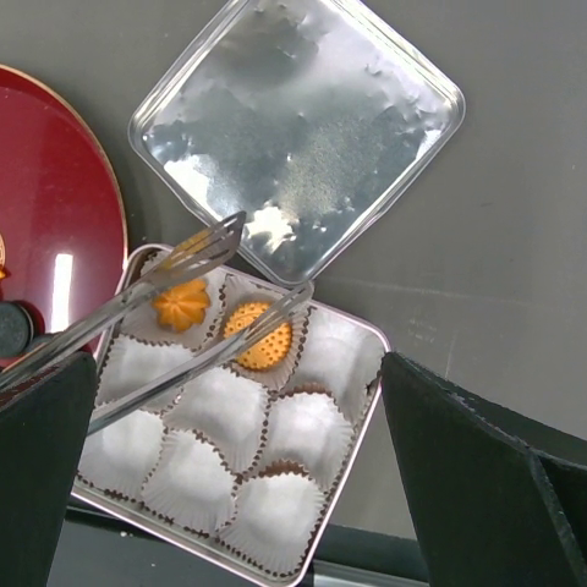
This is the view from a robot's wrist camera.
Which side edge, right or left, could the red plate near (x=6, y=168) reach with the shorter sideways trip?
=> left
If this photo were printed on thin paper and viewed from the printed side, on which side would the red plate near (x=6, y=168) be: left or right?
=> left
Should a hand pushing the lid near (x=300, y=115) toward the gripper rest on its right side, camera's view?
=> yes
